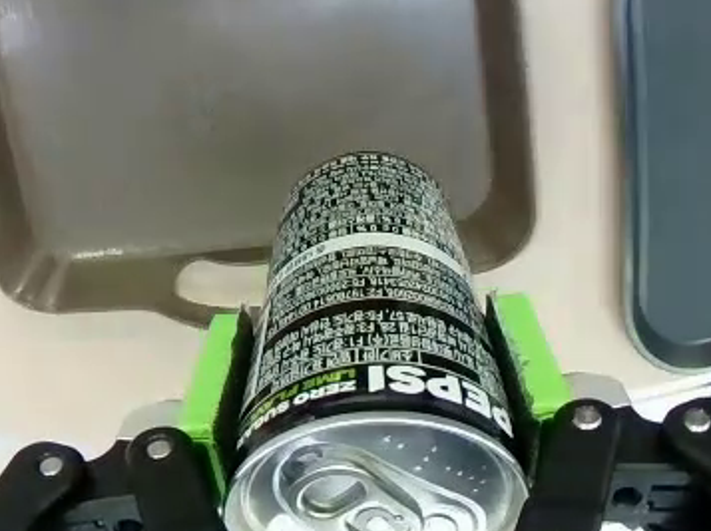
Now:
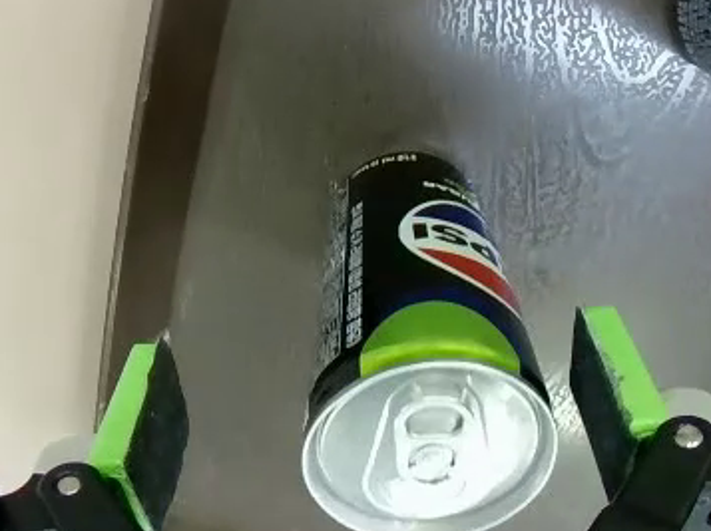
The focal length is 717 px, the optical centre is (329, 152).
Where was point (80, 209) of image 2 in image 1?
out of view
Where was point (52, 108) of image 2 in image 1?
out of view
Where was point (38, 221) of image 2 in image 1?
out of view
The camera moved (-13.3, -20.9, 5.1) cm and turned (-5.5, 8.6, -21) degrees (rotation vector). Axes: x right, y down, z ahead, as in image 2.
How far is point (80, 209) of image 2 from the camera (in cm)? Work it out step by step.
Same point in image 1: out of view, so can't triangulate
Estimated depth ≈ 25.3 cm
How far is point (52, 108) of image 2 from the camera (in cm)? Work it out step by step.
Same point in image 1: out of view, so can't triangulate
Estimated depth ≈ 23.9 cm
